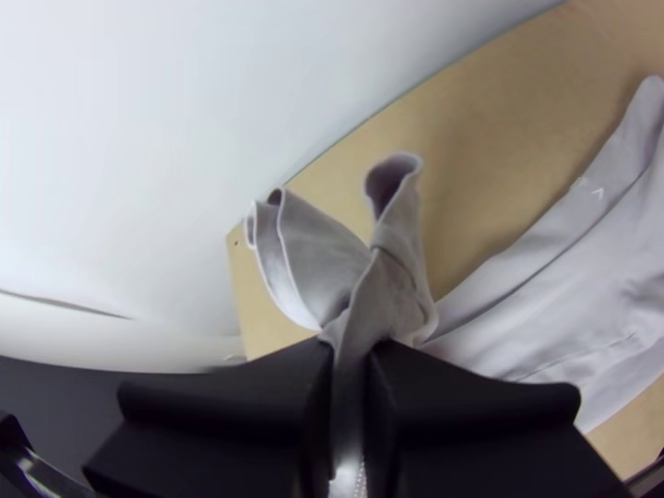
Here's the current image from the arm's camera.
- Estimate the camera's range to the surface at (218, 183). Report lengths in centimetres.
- About 40.0 centimetres
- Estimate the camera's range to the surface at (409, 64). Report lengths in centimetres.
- About 32.5 centimetres
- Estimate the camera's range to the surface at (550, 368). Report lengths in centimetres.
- About 19.8 centimetres
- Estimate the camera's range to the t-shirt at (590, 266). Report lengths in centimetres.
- About 19.5 centimetres
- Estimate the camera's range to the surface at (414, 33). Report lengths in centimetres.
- About 28.8 centimetres
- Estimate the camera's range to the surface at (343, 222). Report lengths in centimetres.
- About 35.6 centimetres
